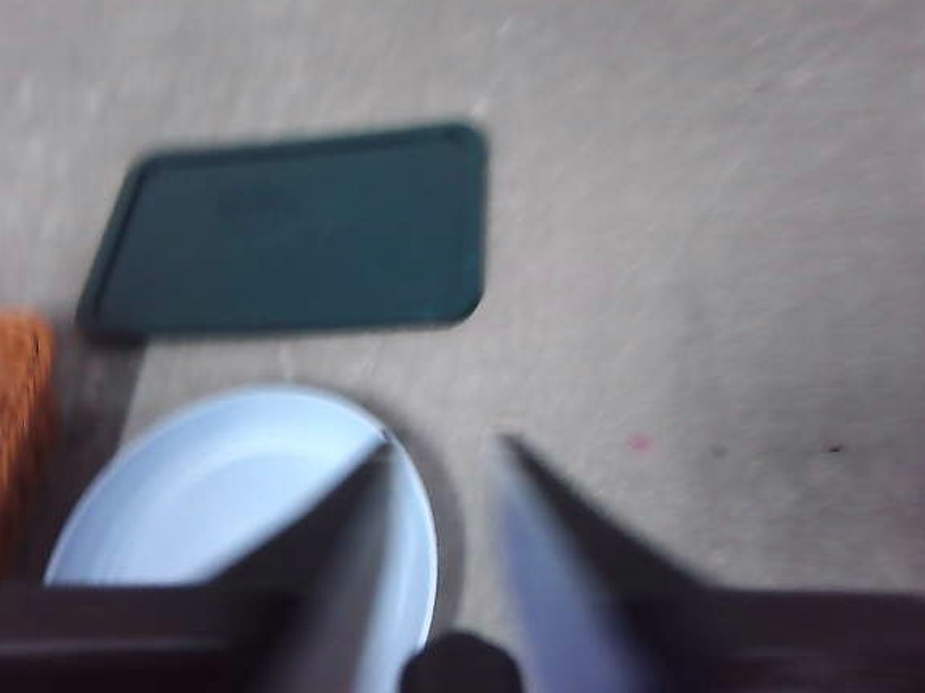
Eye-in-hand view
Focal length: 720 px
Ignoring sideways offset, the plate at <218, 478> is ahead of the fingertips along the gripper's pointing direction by 23.9 cm.
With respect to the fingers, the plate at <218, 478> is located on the left.
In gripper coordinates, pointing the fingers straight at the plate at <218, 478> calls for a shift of 13.0 cm to the left and 16.3 cm down.
